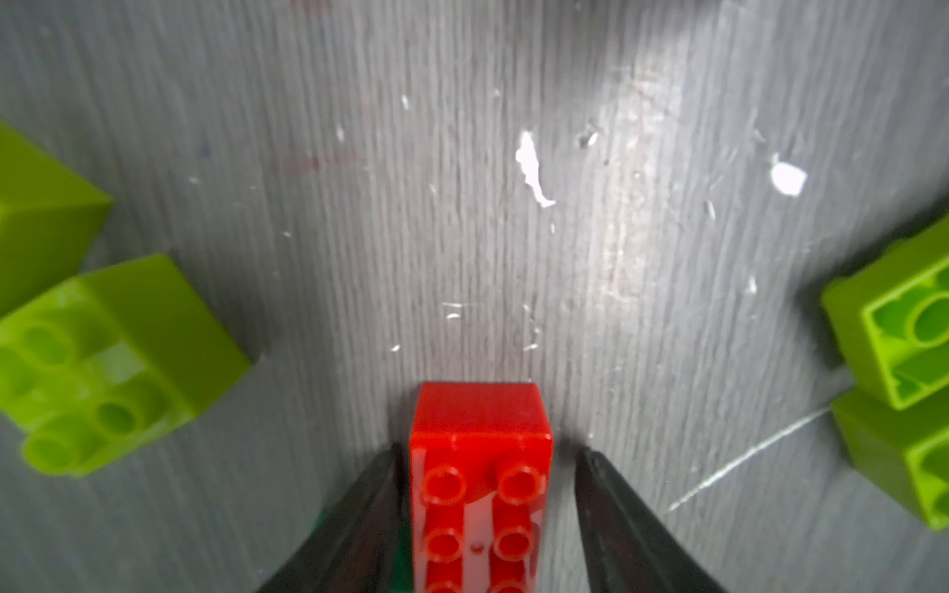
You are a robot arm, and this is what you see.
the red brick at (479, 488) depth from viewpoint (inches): 2.9
